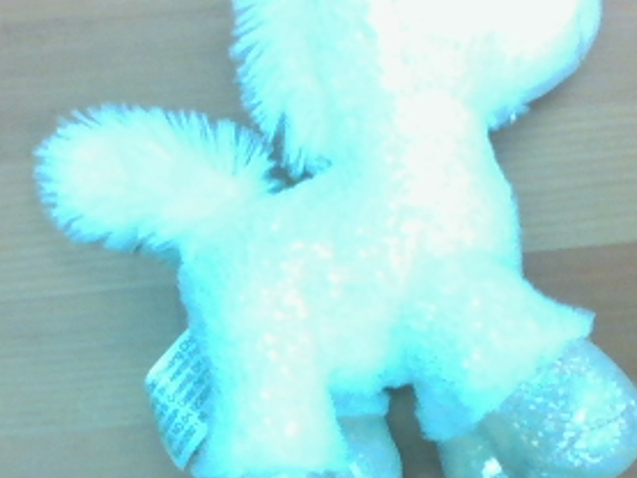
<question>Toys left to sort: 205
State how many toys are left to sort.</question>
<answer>There are 205 toys left to sort.</answer>
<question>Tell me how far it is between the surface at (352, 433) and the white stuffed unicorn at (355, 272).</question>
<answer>55 millimeters</answer>
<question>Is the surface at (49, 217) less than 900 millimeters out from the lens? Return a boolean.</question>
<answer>true</answer>
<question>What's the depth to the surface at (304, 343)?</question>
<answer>368 millimeters</answer>
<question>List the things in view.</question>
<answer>Plush four-legged toy, fabric tag, wood-grain surface</answer>
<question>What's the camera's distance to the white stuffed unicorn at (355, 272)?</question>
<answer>374 millimeters</answer>
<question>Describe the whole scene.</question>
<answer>A plush horse-like toy lies on a wood-grain surface, with the top of its head cut off by the edge of the photo. It looks white and pale blue in the overexposed image, with a fluffy mane and tail and sparkly hooves. A printed tag sticks out near its hind leg.</answer>
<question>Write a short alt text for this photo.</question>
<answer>A fluffy pale blue and white plush animal with shiny hooves lies on a wood-grain surface.</answer>
